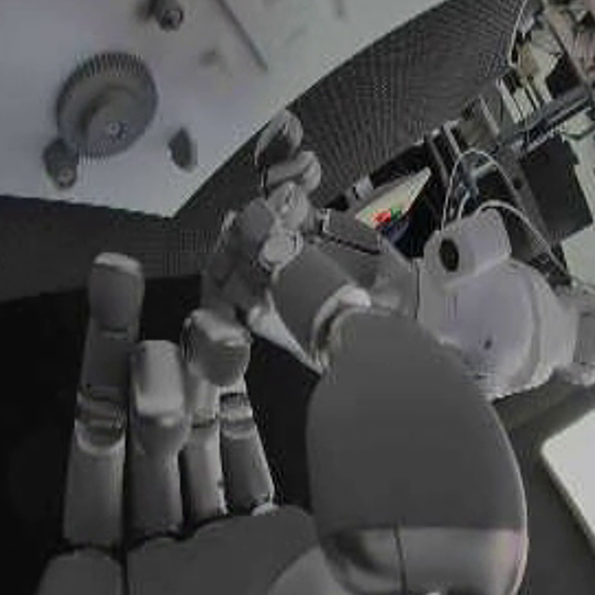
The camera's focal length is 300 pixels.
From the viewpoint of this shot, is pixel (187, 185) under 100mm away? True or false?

False.

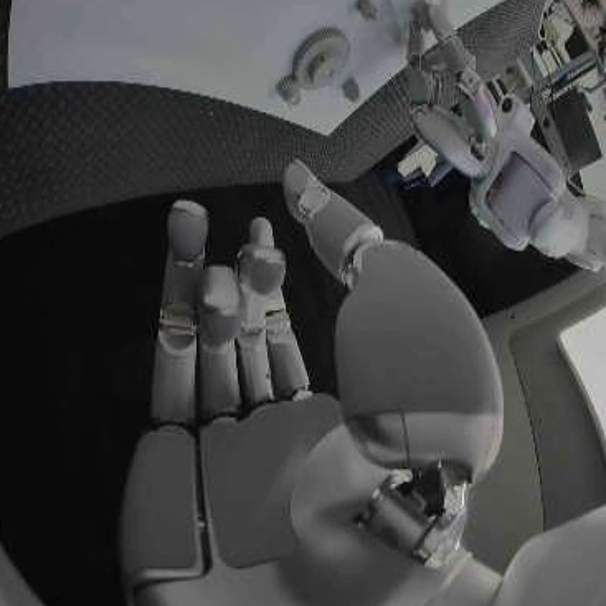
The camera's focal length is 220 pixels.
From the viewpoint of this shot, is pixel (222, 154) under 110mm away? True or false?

False.

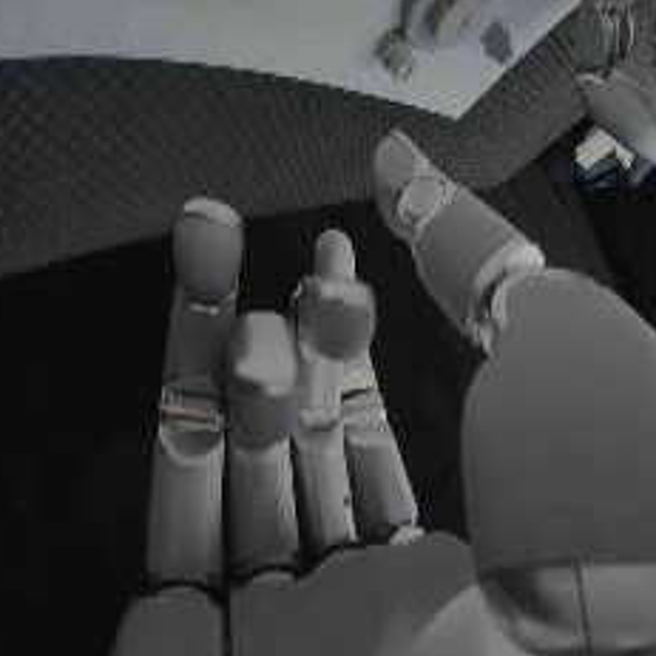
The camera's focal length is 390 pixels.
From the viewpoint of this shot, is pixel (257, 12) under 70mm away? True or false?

False.

